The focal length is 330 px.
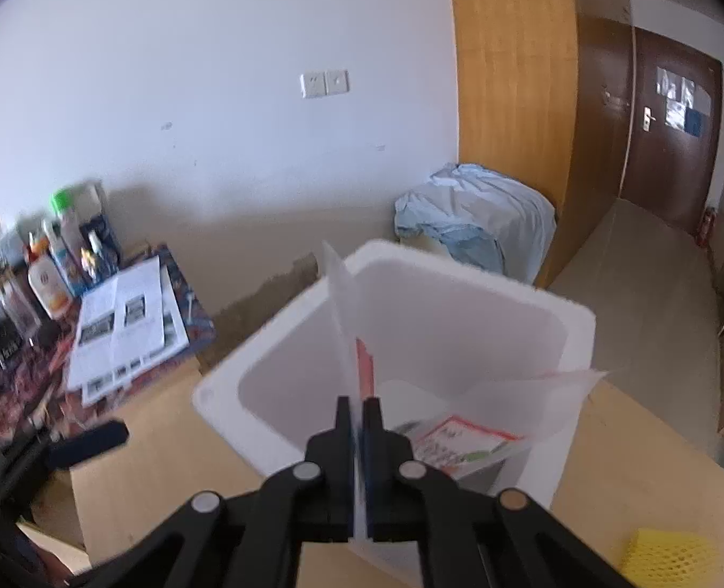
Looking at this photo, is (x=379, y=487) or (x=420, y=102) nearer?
(x=379, y=487)

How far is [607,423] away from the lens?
25.3 cm

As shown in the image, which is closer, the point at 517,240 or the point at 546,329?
the point at 546,329

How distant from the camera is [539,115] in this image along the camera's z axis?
3.527 feet

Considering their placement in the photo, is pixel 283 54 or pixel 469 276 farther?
pixel 283 54

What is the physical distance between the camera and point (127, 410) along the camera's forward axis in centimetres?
32.3

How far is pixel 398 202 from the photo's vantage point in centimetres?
133.4

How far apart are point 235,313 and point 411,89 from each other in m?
1.11

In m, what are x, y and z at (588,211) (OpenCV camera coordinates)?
(1.407, -0.546, 1.647)

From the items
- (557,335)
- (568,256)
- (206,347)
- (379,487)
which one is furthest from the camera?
(568,256)

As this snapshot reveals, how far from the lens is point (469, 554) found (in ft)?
0.14

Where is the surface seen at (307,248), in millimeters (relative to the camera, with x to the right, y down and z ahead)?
(-198, -167, 1182)

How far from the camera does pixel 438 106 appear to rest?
4.182 feet

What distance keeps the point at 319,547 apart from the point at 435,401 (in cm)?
16.3

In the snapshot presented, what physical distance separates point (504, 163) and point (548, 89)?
17.35 inches

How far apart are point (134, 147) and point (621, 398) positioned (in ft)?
3.56

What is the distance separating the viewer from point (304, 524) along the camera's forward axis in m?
0.06

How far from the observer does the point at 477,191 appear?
4.282 feet

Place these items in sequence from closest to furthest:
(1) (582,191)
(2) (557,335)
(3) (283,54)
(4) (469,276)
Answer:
(2) (557,335), (4) (469,276), (3) (283,54), (1) (582,191)

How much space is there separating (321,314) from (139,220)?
2.705 feet

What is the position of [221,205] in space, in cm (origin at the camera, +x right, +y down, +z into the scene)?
(-41.7, -27.1, 89.4)

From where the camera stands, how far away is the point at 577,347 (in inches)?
5.79

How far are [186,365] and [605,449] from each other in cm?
50.9
